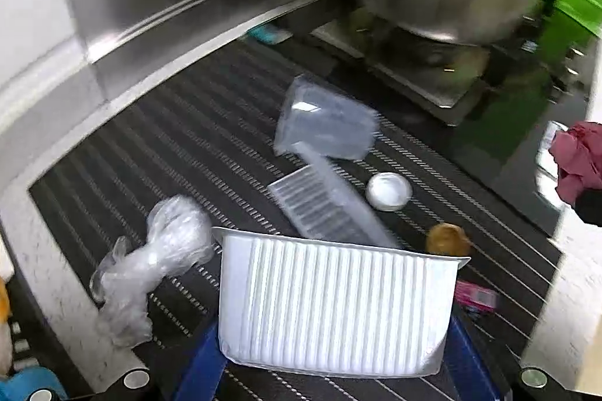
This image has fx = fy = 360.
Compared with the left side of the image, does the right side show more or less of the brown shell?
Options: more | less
more

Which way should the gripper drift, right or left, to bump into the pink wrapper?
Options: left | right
right

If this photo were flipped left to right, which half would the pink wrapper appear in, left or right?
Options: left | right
left

